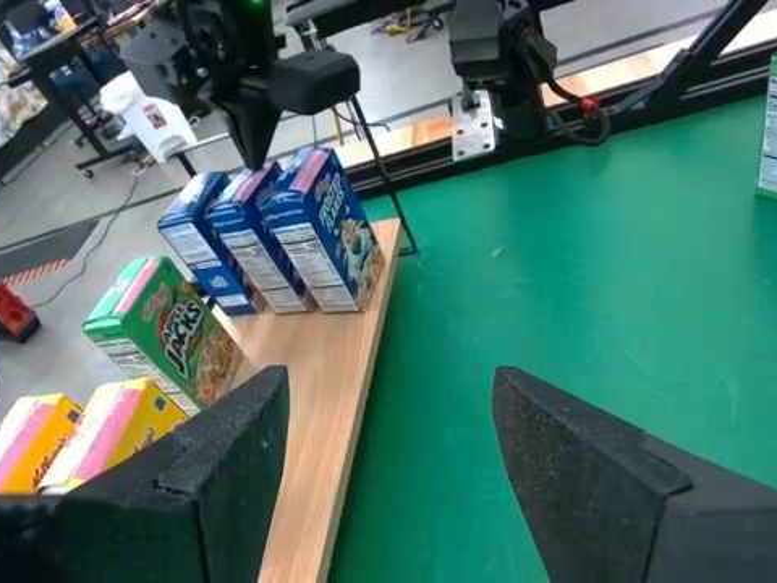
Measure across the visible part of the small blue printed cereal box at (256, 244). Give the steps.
Real size ≈ 12.7 cm
Edge pixels: (239, 175), (273, 310)
Size in pixels = √((273 - 239)² + (310 - 175)²) = 139 px
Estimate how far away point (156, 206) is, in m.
3.220
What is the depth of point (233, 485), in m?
0.071
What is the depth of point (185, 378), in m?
0.407
